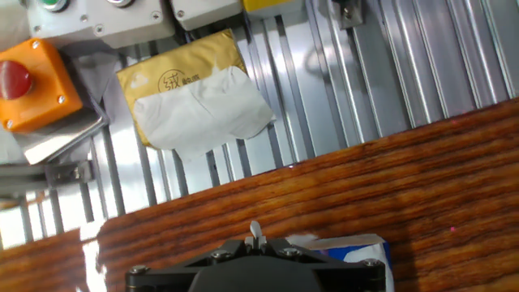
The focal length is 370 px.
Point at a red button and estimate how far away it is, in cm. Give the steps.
Location: (14, 80)
Endpoints: (16, 62), (16, 98)
Size in pixels = 98 - 62 = 36 px
True size ~ 3.5 cm
Distance = focal length * true size / size in pixels = 370 * 3.5 / 36 = 36.0 cm
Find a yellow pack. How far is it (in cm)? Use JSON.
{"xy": [175, 69], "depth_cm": 39.0}
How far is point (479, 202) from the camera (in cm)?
42.0
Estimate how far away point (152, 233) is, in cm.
43.9
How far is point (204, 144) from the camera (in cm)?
42.8
